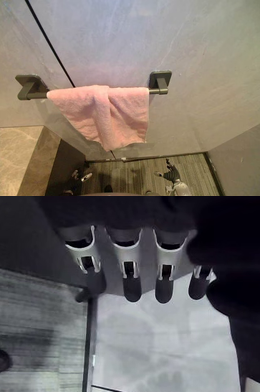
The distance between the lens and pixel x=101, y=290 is 18.3 centimeters.
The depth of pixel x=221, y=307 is 6.4 centimeters.
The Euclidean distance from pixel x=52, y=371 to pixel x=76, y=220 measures 62.9 centimeters.
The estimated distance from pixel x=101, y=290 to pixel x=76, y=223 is 9.7 centimeters.
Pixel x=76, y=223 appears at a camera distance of 8.8 centimeters.
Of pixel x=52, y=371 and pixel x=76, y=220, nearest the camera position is pixel x=76, y=220.
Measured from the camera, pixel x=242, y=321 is 5.7 centimeters away.
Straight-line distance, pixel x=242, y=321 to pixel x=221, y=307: 0.8 centimeters.
